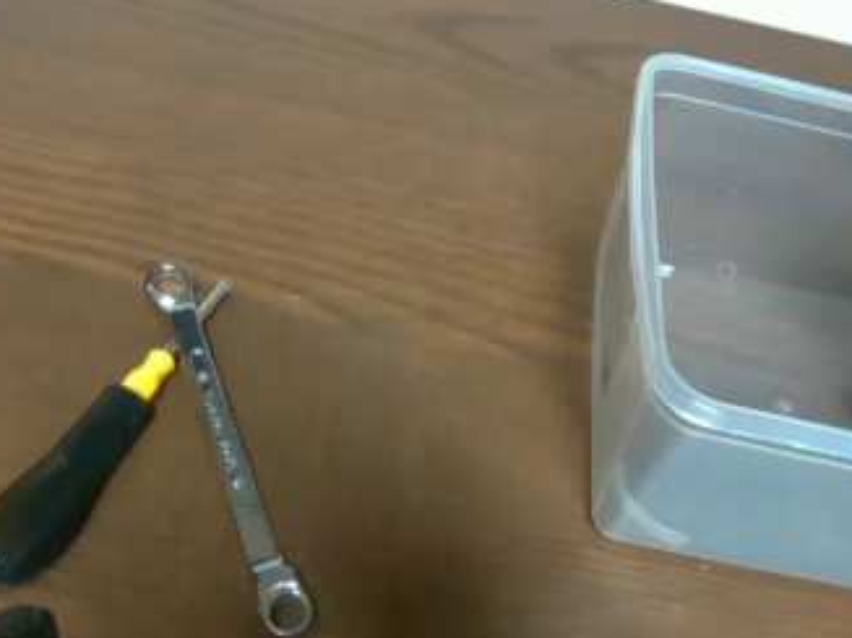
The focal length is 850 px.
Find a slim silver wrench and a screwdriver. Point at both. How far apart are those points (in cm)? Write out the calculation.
Slim silver wrench: at (285, 597), depth ≈ 27.6 cm
Screwdriver: at (29, 527), depth ≈ 26.4 cm
Gap across the image ≈ 8.2 cm
Depth gap = 27.6 - 26.4 = 1.2 cm
Distance = √(gap across the image² + depth gap²) = √(8.2² + 1.2²) = 8.3 cm
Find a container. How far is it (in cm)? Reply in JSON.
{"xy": [782, 285], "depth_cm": 41.6}
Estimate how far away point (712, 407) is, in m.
0.23
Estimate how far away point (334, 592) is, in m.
0.28
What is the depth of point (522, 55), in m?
0.53
